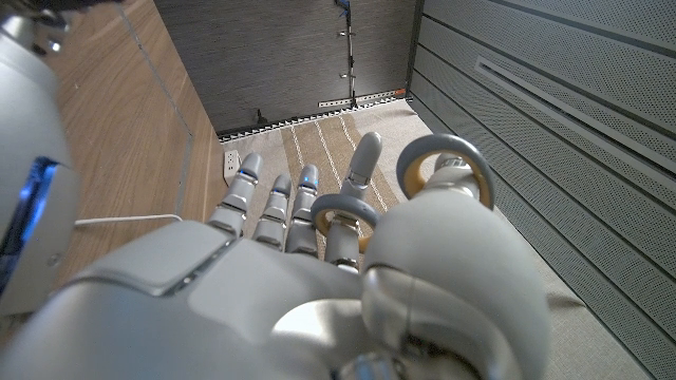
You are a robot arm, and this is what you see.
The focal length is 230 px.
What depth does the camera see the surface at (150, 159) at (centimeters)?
40.9 cm
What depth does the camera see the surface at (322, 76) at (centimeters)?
202.6 cm
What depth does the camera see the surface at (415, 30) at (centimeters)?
205.2 cm
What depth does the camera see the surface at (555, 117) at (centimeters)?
117.8 cm
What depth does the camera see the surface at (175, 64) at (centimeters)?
63.4 cm
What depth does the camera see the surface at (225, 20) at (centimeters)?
158.5 cm
